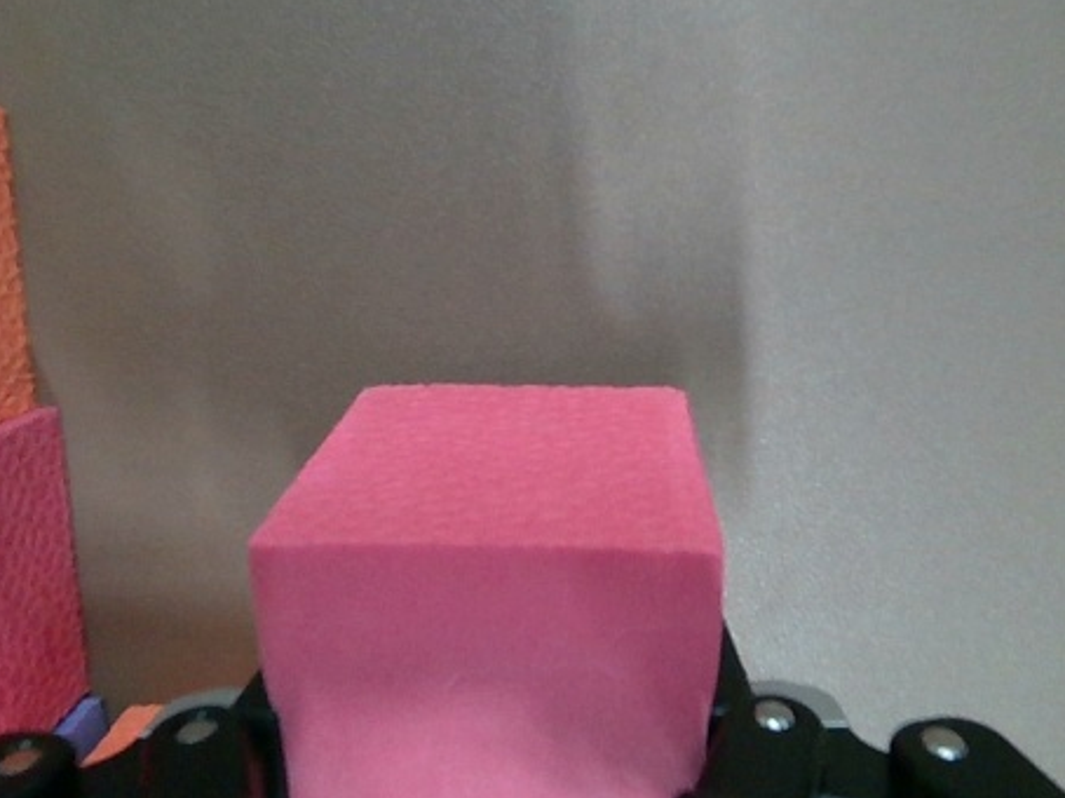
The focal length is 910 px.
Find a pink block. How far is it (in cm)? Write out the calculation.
Pixel: (486, 571)
Edges: (256, 619), (721, 619)
Span in pixels = 721 - 256 = 465 px
True span ≈ 5.6 cm
Distance from the camera = focal length · true span / span in pixels = 910 · 5.6 / 465 = 11.0 cm
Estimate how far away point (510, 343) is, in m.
0.182
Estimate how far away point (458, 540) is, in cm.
10.7
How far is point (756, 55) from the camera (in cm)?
17.8
